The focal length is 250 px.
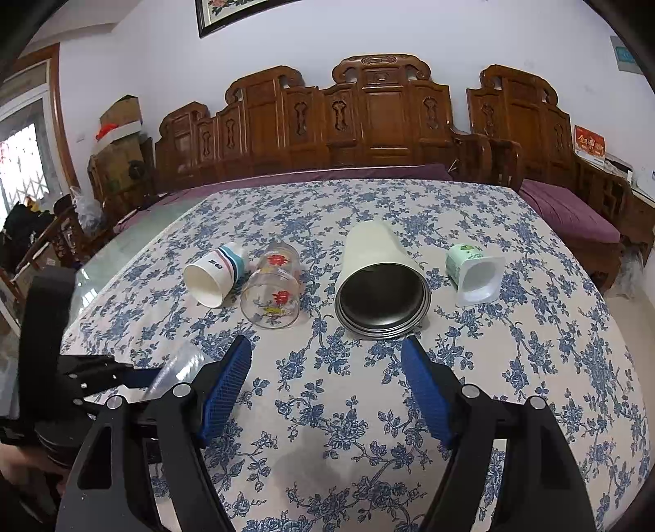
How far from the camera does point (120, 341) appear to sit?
28.7cm

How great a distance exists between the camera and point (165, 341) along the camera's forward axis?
28.1 centimetres

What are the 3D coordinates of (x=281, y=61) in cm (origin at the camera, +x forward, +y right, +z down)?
(106.7, -25.9, -125.7)

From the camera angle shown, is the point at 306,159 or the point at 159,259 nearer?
the point at 159,259

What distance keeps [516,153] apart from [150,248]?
1105 millimetres

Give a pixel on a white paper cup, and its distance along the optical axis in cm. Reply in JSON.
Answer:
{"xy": [213, 276], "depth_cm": 29.4}

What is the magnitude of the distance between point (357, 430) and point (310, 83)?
155.1 cm

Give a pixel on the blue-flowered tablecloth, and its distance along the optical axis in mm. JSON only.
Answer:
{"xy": [532, 368], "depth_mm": 181}

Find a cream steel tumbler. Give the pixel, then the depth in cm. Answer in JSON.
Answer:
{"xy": [377, 287], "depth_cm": 25.7}

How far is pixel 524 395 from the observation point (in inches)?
6.40

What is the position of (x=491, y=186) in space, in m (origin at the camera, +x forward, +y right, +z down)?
(0.572, 0.469, -0.253)

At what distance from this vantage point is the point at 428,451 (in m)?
0.152

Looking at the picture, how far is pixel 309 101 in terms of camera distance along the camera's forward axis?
1157 millimetres

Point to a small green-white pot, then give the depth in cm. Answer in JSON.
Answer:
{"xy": [475, 274], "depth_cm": 25.0}

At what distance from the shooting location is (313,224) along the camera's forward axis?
1.588 ft

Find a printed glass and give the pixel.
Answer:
[272, 287]

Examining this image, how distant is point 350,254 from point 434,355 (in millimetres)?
135

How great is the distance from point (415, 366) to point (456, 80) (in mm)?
1492

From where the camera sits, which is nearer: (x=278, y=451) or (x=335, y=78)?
(x=278, y=451)

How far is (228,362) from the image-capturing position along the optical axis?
0.305ft

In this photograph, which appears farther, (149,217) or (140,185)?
(140,185)

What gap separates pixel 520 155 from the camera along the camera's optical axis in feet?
1.797
